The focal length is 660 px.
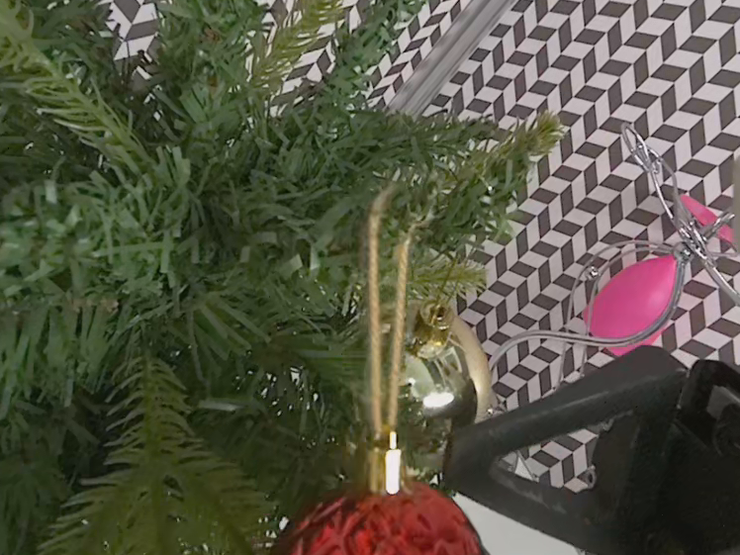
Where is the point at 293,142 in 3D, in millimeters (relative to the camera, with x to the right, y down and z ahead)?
(-21, -35, 185)

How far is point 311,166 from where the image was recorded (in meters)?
0.192

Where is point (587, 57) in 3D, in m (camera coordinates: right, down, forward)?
(0.254, -0.240, 0.749)

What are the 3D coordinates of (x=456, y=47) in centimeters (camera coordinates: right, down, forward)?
(11.0, -26.7, 80.5)

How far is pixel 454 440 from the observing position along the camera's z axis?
0.201 meters

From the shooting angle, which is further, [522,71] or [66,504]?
[522,71]

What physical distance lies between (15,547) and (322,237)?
0.099 m

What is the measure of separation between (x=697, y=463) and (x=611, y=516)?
32 mm

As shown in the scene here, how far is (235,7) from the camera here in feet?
0.523

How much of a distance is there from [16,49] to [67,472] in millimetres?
104

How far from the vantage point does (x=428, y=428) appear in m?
0.203

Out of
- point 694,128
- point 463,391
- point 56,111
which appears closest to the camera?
point 56,111

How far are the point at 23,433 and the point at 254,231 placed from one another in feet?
0.260

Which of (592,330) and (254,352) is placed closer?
(254,352)

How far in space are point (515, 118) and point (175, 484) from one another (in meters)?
0.707

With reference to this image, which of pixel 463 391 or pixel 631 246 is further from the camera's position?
pixel 631 246

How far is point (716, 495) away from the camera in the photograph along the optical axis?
194 mm

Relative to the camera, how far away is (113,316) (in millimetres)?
192

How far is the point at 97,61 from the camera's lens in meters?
0.183

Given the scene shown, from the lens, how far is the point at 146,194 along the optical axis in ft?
0.496

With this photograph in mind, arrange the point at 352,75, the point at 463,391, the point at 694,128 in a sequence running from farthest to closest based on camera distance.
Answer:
the point at 694,128 > the point at 463,391 > the point at 352,75

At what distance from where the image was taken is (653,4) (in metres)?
0.703

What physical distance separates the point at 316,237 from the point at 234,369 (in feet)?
0.220
